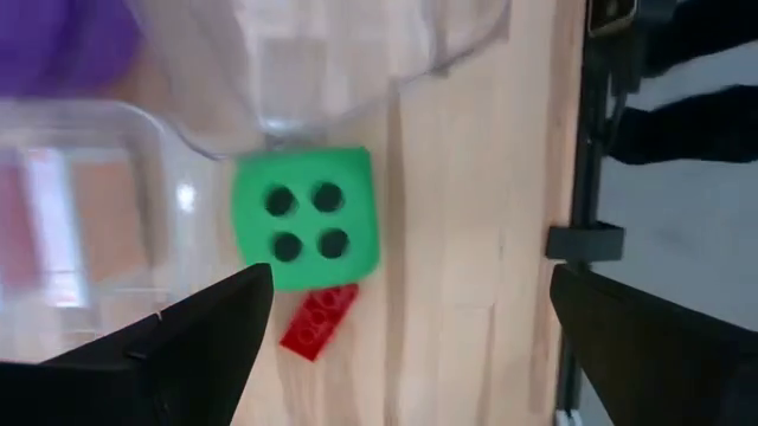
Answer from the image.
Question: In image coordinates where y increases downward, which object has the bigger y value: the red brick located at (x=318, y=320) or the green die located at (x=304, y=219)?
Answer: the red brick

Question: With pixel x growing to the right, is the red brick located at (x=318, y=320)'s x-coordinate larger or smaller than the gripper's in the camera image?
Answer: smaller

